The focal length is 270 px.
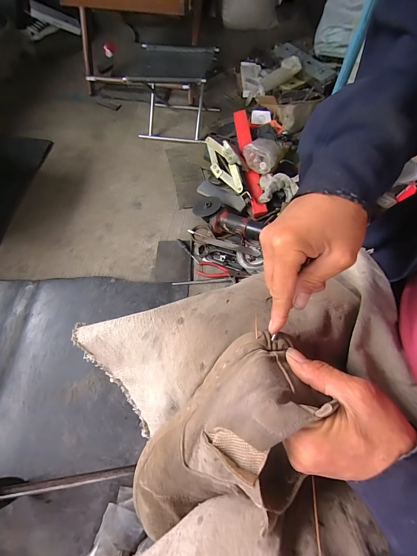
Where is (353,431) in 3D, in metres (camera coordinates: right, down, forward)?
(0.103, 0.108, 0.190)

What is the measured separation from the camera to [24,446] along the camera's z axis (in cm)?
59.5

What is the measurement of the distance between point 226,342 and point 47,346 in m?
0.620

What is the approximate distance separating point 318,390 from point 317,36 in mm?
1246

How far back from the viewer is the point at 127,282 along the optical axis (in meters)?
0.814

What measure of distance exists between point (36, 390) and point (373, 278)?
76.0 centimetres

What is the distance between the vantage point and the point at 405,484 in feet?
0.604

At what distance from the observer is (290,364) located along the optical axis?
0.243m

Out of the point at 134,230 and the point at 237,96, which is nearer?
the point at 134,230

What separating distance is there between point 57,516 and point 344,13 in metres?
1.544

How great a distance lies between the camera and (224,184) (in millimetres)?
917

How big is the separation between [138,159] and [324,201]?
0.944 m

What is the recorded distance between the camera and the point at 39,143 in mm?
996

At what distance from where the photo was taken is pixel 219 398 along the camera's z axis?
246 mm

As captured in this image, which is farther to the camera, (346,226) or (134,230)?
(134,230)

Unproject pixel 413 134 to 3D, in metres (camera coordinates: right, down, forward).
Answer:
(0.169, -0.118, 0.222)

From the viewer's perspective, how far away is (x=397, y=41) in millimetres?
250

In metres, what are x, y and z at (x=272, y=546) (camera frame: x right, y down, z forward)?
(0.049, 0.205, 0.205)

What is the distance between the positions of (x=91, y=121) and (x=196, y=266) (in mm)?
786

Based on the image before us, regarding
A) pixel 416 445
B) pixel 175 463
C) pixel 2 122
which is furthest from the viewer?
pixel 2 122

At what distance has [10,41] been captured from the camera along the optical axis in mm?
1038

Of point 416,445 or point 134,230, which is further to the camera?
point 134,230

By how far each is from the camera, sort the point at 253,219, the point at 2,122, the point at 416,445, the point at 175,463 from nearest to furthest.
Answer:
1. the point at 416,445
2. the point at 175,463
3. the point at 253,219
4. the point at 2,122
